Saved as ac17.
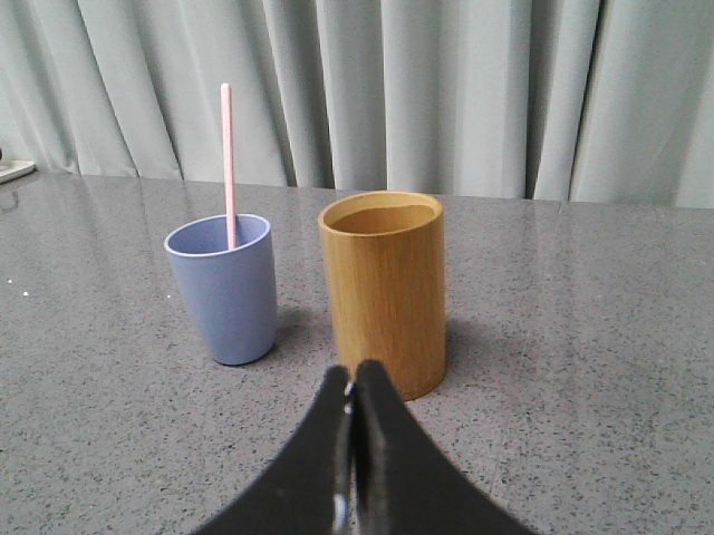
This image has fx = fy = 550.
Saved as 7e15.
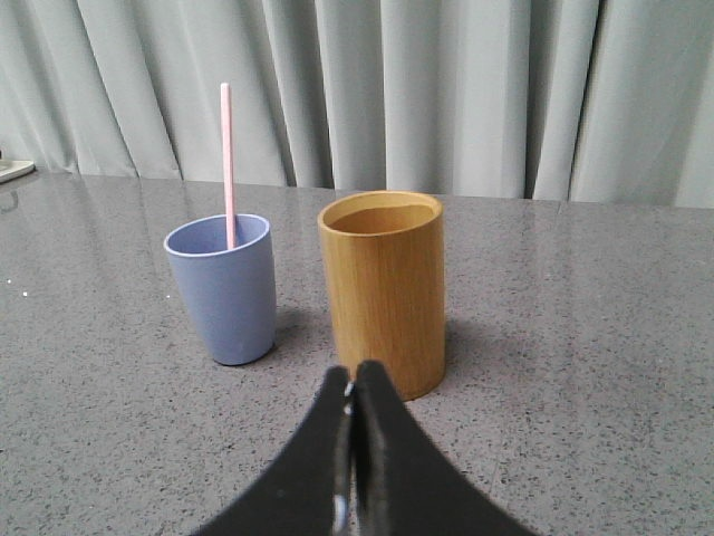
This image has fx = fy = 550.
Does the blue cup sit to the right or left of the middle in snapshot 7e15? left
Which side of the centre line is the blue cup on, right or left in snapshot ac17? left
